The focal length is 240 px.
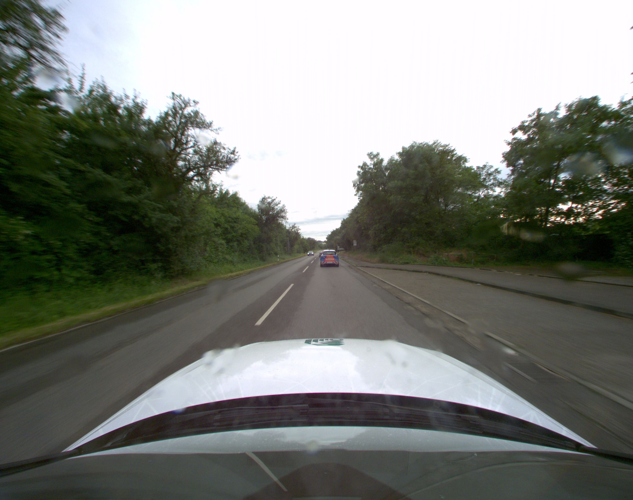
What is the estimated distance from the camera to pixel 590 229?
1628cm

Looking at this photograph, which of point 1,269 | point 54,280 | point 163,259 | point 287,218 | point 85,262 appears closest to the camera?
point 1,269

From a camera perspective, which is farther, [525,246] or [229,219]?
[229,219]

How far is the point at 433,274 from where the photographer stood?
41.8ft

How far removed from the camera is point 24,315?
622 centimetres

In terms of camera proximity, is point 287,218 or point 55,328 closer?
point 55,328

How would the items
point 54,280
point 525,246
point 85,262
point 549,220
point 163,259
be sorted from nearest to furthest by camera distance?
point 54,280 → point 85,262 → point 163,259 → point 525,246 → point 549,220

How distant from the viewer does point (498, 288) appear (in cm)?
802

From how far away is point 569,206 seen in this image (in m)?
17.6

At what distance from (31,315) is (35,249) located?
3577mm

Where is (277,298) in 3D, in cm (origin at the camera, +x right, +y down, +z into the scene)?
(-137, 158, 753)

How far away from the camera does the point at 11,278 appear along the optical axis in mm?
7503

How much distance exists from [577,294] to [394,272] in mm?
8852

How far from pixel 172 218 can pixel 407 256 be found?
16258 mm

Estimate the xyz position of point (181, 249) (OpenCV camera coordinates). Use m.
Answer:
(-8.14, 0.03, 13.78)

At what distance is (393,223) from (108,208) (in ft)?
88.0

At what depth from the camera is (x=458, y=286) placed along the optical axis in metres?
8.72

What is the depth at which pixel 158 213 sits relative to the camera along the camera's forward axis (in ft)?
36.6

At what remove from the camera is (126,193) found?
41.1 feet

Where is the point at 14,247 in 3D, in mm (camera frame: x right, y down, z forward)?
(-10148, -44, 7846)

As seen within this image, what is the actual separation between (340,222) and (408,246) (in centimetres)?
4060

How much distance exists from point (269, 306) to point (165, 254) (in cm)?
1014

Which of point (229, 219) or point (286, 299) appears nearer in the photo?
point (286, 299)
